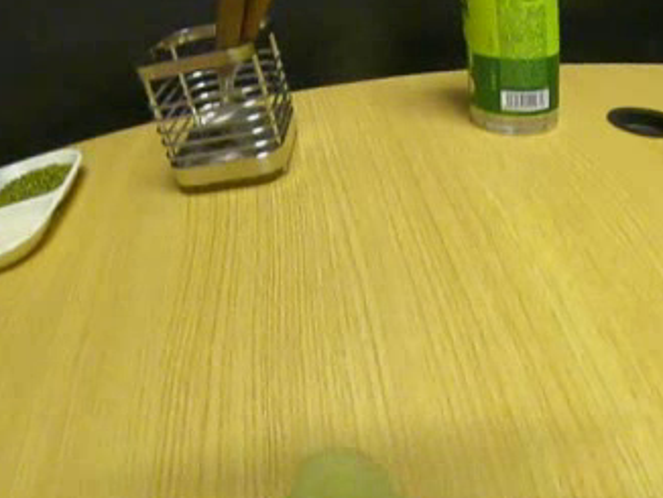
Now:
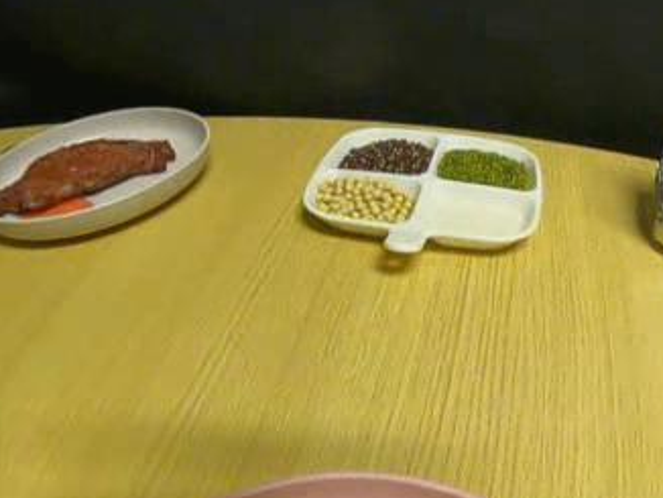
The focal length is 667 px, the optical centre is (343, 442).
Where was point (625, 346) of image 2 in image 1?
[107, 307]
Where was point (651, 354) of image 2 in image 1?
[134, 305]
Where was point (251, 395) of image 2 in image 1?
out of view
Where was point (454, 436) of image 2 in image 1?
out of view
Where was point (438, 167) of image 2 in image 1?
out of view
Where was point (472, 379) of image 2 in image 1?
out of view
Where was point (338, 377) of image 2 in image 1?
out of view
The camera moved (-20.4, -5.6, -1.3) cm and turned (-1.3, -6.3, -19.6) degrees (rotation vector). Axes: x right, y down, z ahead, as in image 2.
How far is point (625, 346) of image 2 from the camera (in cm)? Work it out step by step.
In image 1: (107, 307)
Lens distortion: too large to triangulate
Depth by eye: about 33.8 cm
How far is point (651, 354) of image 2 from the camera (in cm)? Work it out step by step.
In image 1: (134, 305)
Lens distortion: too large to triangulate
Depth by eye: about 33.4 cm
